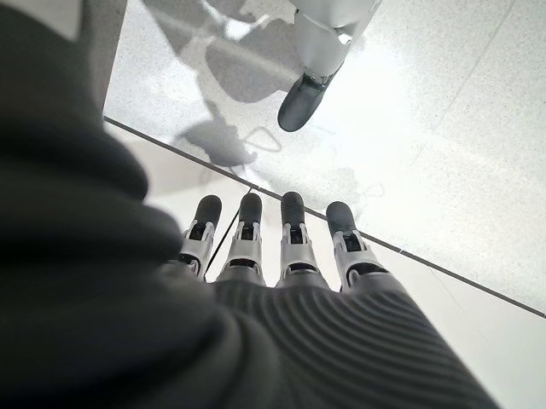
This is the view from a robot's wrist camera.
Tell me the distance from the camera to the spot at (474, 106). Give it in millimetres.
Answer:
The spot at (474, 106) sits about 490 mm away.
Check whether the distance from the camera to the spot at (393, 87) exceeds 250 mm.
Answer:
yes
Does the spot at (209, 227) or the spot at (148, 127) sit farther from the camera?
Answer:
the spot at (148, 127)
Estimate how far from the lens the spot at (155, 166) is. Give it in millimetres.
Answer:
It's roughly 421 mm from the lens.
